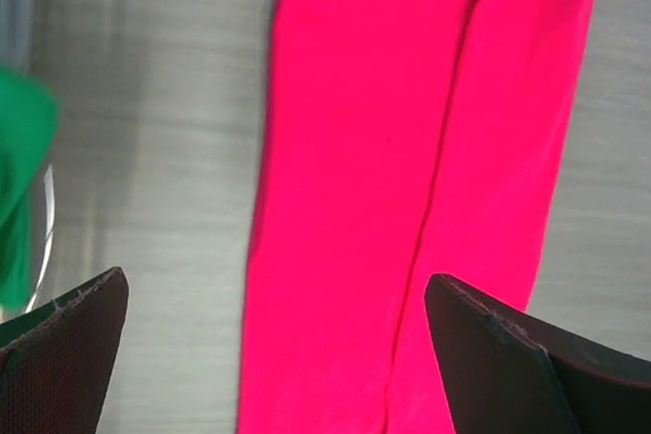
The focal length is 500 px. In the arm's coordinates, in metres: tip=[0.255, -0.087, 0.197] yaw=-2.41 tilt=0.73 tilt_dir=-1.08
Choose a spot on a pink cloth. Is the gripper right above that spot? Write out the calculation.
Pink cloth: at (428, 40)
Where the gripper would land: (223, 199)
Offset right in the picture ≈ 0.132 m
Offset up in the picture ≈ 0.102 m
Picture right, in the arm's axes = (cos(yaw), sin(yaw)) = (cos(-2.41), sin(-2.41)) = (-0.744, -0.668)
Picture up, in the arm's axes = (-sin(yaw), cos(yaw)) = (0.668, -0.744)
Move = offset right · picture right + offset up · picture up = 0.132 · (-0.744, -0.668) + 0.102 · (0.668, -0.744) = (-0.030, -0.164) m
Goal = tip + move = (0.255, -0.087) + (-0.030, -0.164) = (0.225, -0.251) m
Distance to move = √((-0.030)² + (-0.164)²) = 0.167 m
Lined up (within 0.02 m)? 0.167 ≥ 0.02, so no
